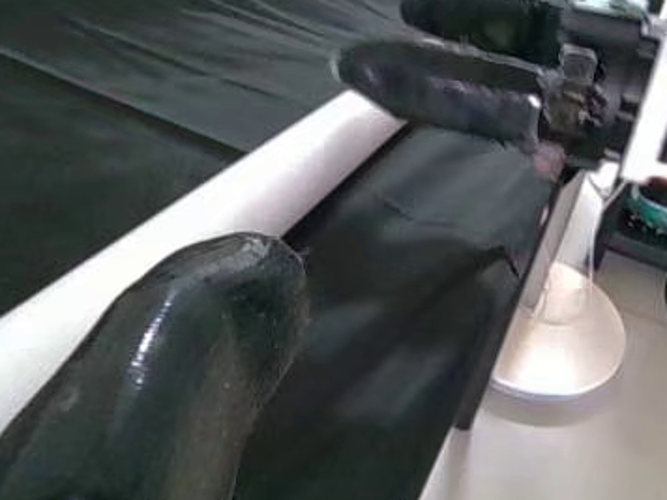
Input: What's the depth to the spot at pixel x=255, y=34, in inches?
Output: 16.5
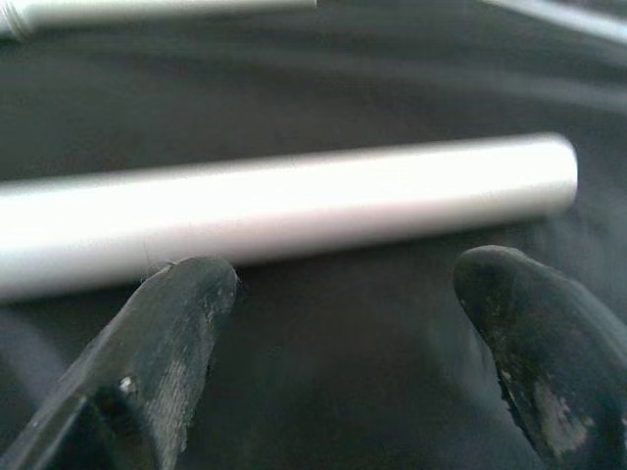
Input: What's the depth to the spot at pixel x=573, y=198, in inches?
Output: 6.0
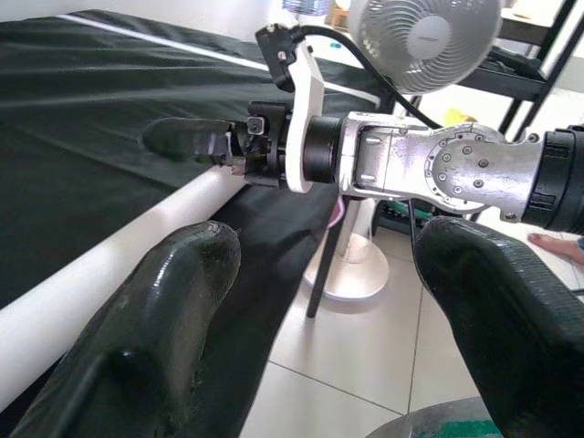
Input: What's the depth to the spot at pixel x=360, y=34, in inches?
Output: 28.7
